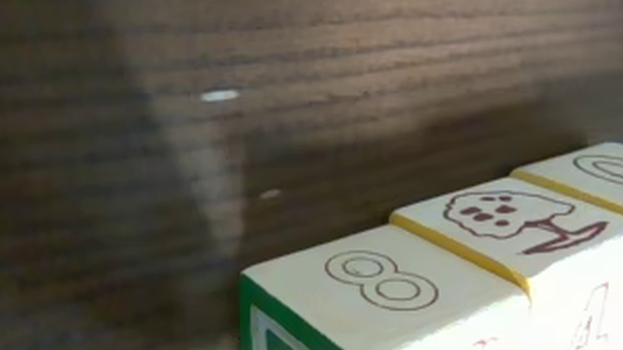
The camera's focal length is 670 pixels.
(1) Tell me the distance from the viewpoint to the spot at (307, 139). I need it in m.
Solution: Depth: 0.102 meters.
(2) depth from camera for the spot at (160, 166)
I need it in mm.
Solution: About 89 millimeters.
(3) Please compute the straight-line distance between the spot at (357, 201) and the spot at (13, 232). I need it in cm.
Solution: 5.5 centimeters
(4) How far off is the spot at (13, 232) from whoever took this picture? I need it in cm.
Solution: About 7.9 centimeters from the camera.
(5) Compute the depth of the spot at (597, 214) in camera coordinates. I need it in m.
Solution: It's roughly 0.112 meters from the lens.
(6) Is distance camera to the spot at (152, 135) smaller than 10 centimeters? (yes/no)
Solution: Yes.
